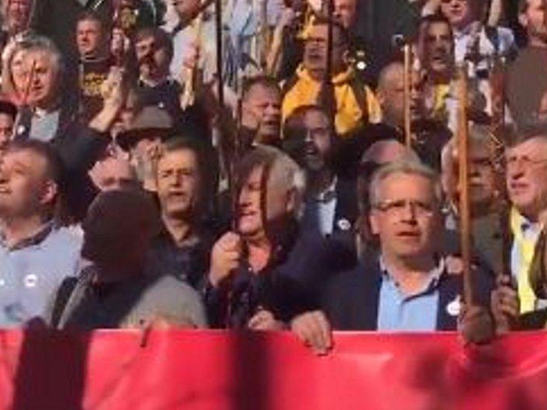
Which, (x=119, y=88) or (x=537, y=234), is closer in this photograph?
(x=537, y=234)

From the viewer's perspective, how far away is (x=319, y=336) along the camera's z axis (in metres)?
5.37

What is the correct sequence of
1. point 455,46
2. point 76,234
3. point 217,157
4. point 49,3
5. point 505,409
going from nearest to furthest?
point 505,409 → point 76,234 → point 217,157 → point 455,46 → point 49,3

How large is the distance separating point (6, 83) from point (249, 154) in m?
2.50

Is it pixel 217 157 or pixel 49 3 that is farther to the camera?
pixel 49 3

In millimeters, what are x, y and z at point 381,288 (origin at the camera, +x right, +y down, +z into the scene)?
(328, 257, 6057)

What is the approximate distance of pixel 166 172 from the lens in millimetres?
6929

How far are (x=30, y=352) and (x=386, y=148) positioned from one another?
2.57m

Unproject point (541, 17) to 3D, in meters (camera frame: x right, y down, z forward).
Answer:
(1.26, -0.89, 9.43)

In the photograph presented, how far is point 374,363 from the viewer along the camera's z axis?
5.35 m

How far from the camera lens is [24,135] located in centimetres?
852

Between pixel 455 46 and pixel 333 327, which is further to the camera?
pixel 455 46

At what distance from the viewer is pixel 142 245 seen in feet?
19.8

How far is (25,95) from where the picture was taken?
875cm

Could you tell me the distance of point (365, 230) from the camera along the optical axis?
7099mm

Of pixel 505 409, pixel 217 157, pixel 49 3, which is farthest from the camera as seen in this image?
pixel 49 3

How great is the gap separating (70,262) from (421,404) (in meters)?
1.60

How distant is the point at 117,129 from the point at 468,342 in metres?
3.43

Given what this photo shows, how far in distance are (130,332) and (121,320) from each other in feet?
1.22

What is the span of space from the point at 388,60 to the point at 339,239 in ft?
14.9

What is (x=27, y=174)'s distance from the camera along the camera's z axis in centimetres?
657

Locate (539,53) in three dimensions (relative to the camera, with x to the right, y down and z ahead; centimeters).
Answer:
(123, -71, 927)

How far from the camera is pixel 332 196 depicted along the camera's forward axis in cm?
810
